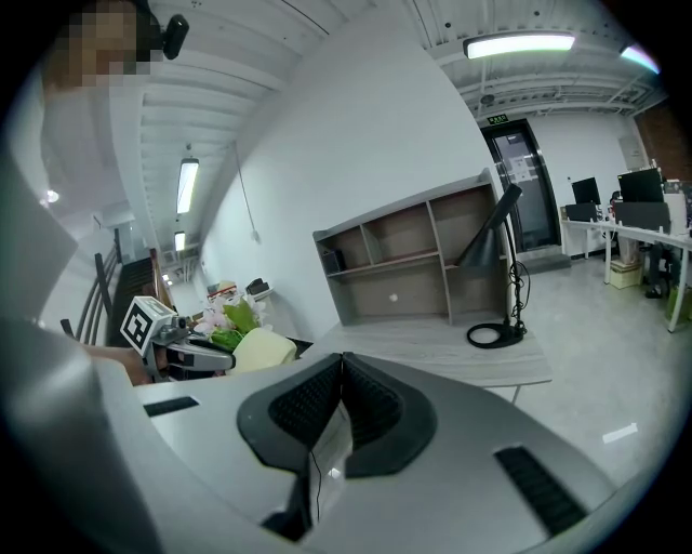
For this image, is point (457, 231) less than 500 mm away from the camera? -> No
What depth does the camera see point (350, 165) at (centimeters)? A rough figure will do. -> Depth: 83 cm.
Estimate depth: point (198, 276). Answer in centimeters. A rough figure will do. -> Estimated at 425 cm.
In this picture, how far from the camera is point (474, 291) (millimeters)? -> Estimated at 670 mm.
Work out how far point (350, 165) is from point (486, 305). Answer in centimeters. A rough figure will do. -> approx 103 cm
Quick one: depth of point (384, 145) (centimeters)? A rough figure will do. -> Somewhere near 69 cm.
